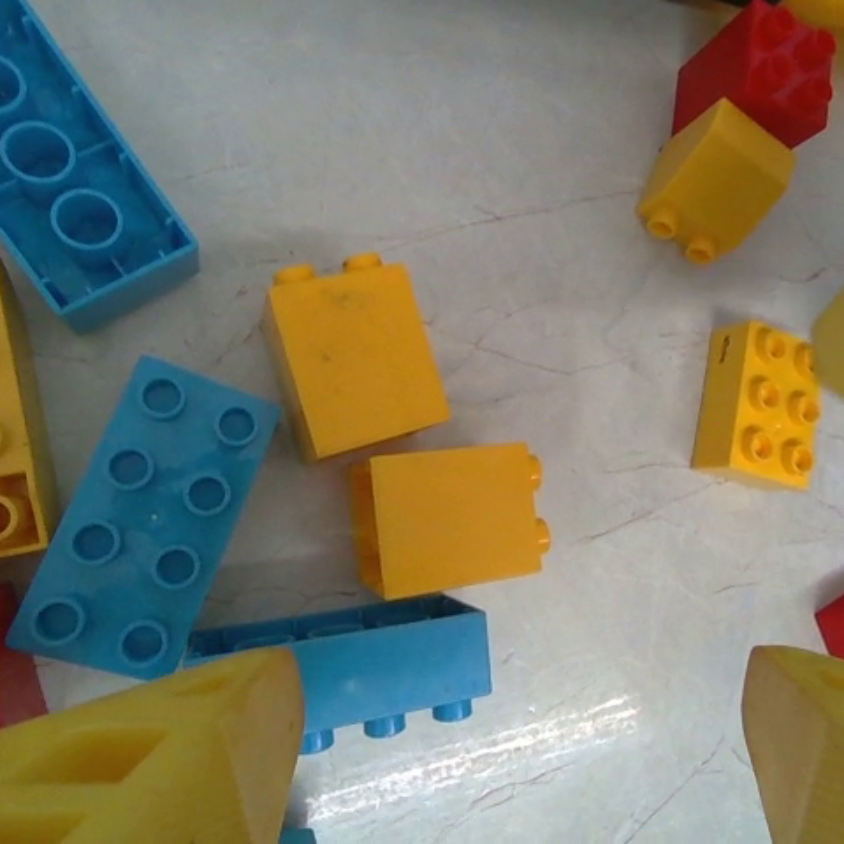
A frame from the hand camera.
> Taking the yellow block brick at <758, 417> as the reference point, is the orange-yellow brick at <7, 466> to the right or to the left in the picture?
left
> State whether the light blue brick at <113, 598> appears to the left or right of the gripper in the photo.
left
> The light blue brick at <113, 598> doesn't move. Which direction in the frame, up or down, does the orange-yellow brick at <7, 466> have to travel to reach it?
down
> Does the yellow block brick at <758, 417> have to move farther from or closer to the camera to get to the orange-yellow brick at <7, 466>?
closer
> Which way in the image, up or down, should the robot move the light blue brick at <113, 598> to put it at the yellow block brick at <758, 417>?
up
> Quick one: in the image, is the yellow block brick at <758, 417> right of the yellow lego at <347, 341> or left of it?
right
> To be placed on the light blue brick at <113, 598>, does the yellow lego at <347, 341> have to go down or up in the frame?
down
